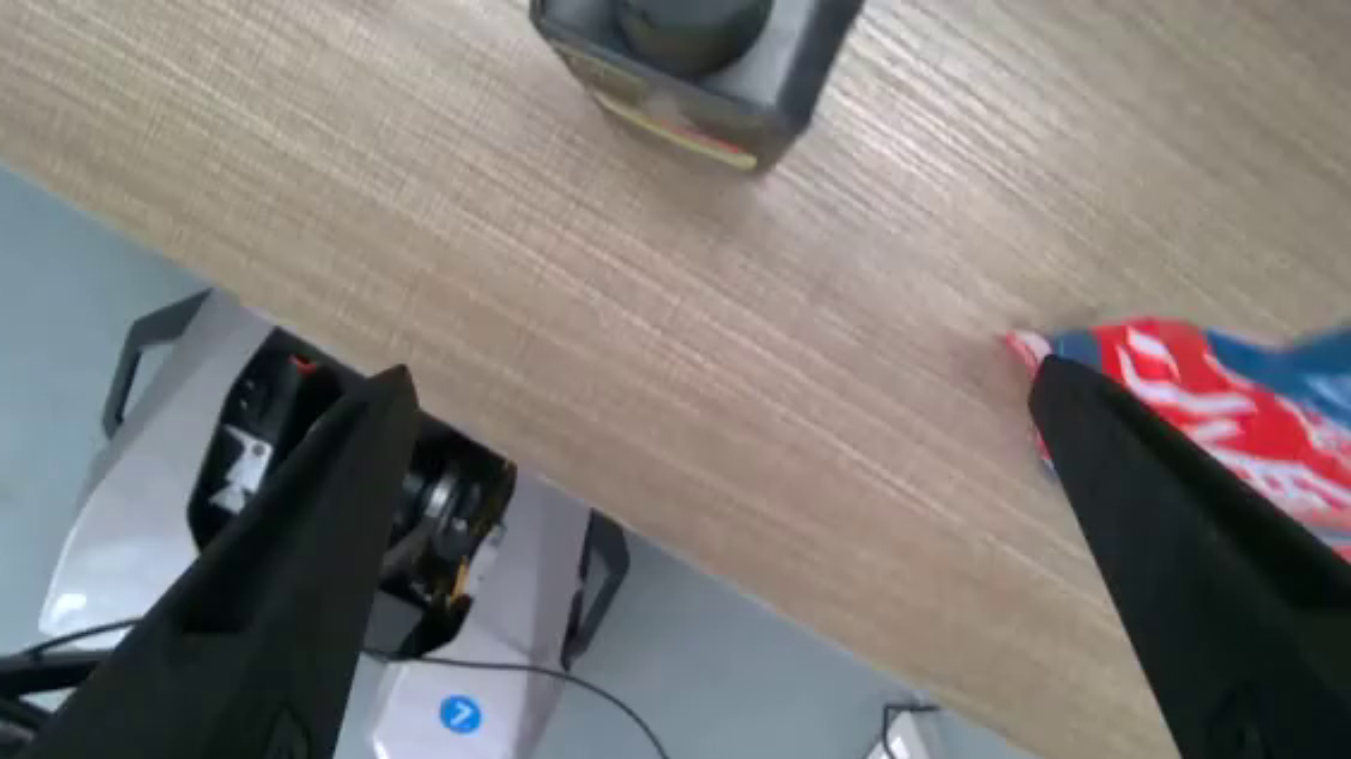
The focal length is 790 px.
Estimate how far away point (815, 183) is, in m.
0.256
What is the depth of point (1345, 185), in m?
0.248
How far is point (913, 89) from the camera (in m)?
0.248
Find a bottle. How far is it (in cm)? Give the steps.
Position in the image: (686, 58)
Edges: (623, 40), (755, 40)
Size in the image = 755 - 623 = 132 px
True size ~ 2.6 cm
Distance from the camera = focal length * true size / size in the image = 790 * 2.6 / 132 = 15.6 cm
